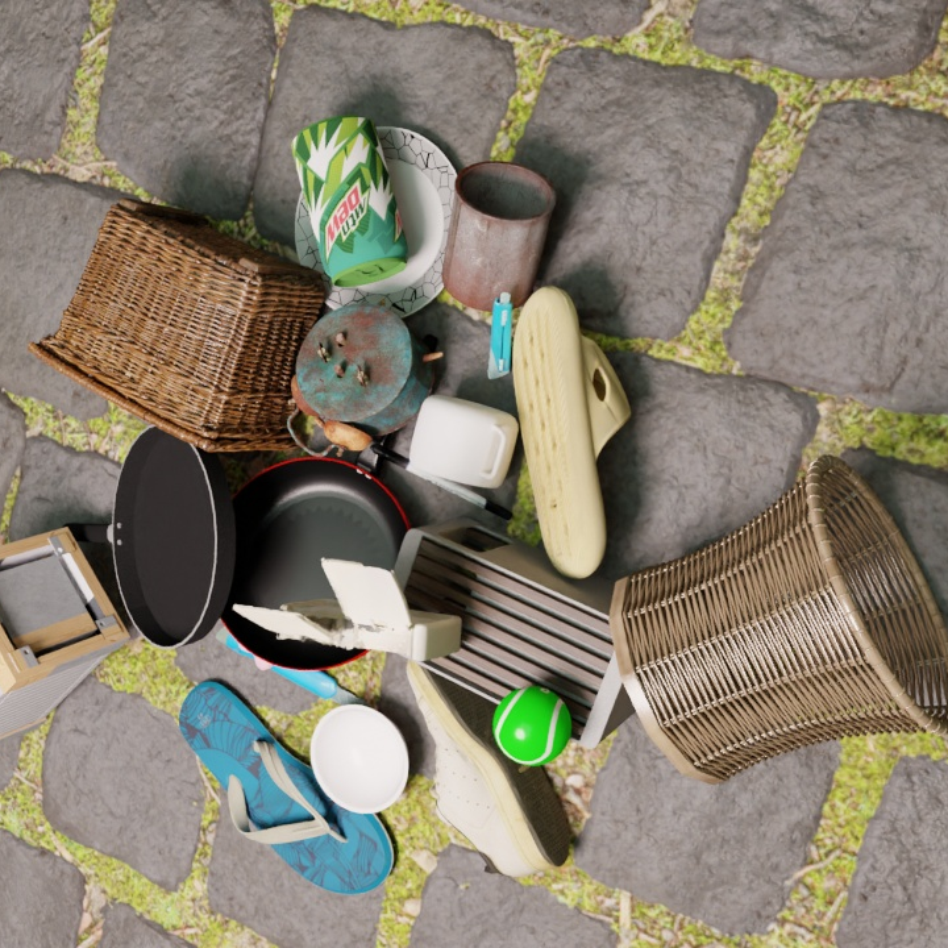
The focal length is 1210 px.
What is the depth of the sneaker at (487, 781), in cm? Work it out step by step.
Edges: (406, 663), (566, 861)
True size parallel to the image plane: about 24.4 cm
Size in pixels = sqrt((566 - 406)^2 + (861 - 663)^2) = 255 px
Distance from the camera = focal length * true size / size in pixels = 1210 * 24.4 / 255 = 115.8 cm
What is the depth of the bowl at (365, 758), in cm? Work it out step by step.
Edges: (359, 703), (359, 813)
True size parallel to the image plane: about 11.2 cm
Size in pixels = 813 - 703 = 110 px
Distance from the camera = focal length * true size / size in pixels = 1210 * 11.2 / 110 = 123.2 cm
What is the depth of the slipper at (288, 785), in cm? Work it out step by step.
Edges: (180, 710), (379, 885)
True size parallel to the image plane: about 27.9 cm
Size in pixels = sqrt((379 - 180)^2 + (885 - 710)^2) = 265 px
Distance from the camera = focal length * true size / size in pixels = 1210 * 27.9 / 265 = 127.4 cm
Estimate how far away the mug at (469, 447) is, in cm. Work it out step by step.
Edges: (413, 430), (513, 452)
True size parallel to the image plane: about 9.5 cm
Size in pixels = sqrt((513 - 413)^2 + (452 - 430)^2) = 102 px
Distance from the camera = focal length * true size / size in pixels = 1210 * 9.5 / 102 = 112.7 cm
